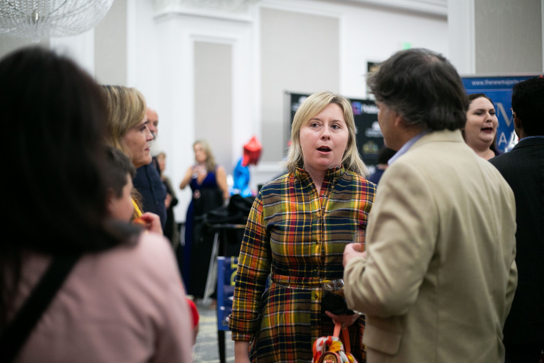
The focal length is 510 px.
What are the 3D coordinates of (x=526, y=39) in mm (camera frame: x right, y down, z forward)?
(1915, -1066, 3812)

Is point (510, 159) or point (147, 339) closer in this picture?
point (147, 339)

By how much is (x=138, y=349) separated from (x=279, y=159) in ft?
27.5

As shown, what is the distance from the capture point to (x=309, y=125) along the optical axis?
201 cm

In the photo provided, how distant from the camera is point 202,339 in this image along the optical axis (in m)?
4.63

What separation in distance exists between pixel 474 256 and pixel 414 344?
0.28 meters

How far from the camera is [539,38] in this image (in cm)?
380

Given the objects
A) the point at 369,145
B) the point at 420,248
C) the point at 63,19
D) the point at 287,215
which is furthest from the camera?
the point at 369,145

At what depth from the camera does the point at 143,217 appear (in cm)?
152

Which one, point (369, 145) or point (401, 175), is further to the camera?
point (369, 145)

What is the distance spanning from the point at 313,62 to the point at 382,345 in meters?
8.61

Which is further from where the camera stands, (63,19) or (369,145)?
(369,145)

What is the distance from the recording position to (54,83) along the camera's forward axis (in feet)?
2.77

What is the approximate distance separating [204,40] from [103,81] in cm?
179

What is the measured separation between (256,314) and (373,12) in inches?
373

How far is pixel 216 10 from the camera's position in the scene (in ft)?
27.1

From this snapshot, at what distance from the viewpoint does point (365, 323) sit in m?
1.50

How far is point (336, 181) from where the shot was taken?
192 centimetres

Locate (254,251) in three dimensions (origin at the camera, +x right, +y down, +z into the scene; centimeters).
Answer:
(-6, 26, 189)

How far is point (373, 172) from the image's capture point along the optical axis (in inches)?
357

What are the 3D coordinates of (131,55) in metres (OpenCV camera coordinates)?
(-2.15, -1.93, 7.77)

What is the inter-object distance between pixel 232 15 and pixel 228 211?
4.74 metres

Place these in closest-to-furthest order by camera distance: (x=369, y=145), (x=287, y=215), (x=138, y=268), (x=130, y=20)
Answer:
(x=138, y=268), (x=287, y=215), (x=130, y=20), (x=369, y=145)
